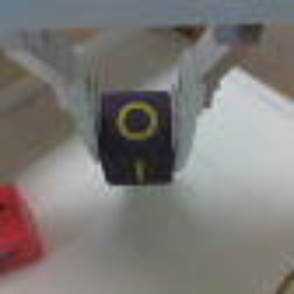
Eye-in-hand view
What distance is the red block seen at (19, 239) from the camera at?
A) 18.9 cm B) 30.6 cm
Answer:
A)
